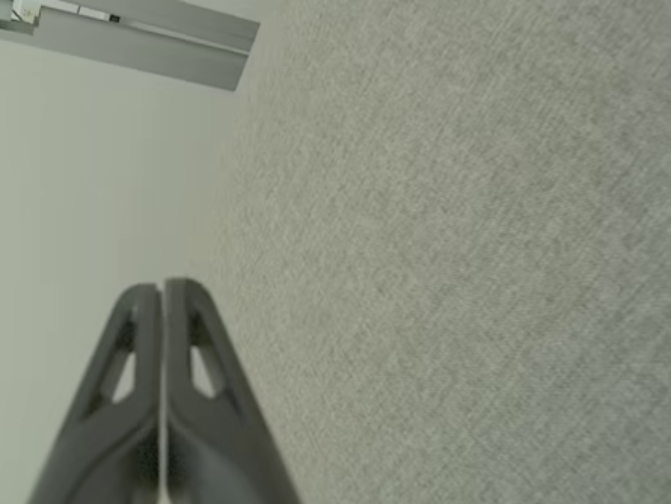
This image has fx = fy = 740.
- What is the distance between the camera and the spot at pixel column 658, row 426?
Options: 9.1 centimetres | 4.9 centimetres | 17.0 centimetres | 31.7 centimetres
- 17.0 centimetres
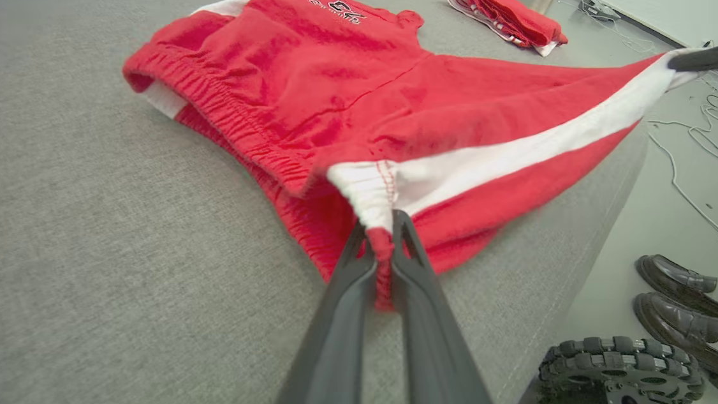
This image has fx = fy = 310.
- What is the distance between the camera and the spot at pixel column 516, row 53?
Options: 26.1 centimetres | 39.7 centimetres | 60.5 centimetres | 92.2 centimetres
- 39.7 centimetres
